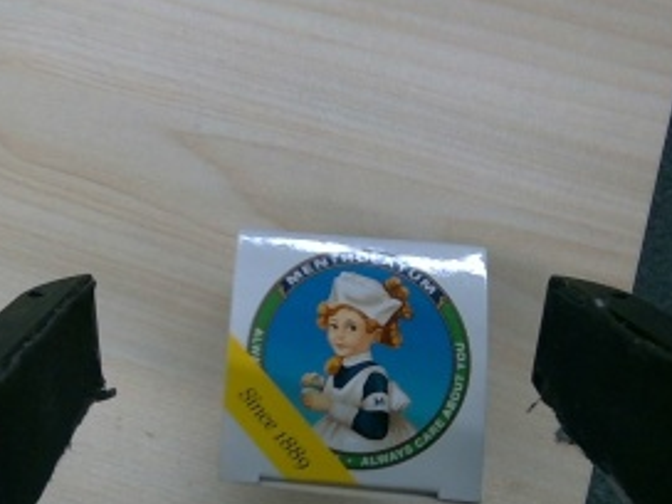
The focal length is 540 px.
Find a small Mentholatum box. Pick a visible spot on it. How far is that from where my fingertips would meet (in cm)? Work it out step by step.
Where the fingertips would meet: at (310, 300), depth ≈ 11.2 cm
Small Mentholatum box: at (359, 354), depth ≈ 9.4 cm
Forward = object depth − fingertip depth = 9.4 − 11.2 = -1.8 cm
Right of the fingertips ≈ 0.7 cm
Down from the fingertips ≈ 0.8 cm
Total distance = √(forward² + right² + down²) = √((-1.8)² + 0.7² + 0.8²) = 2.1 cm
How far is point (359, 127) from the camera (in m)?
0.166
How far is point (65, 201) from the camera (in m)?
0.165
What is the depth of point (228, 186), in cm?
16.5
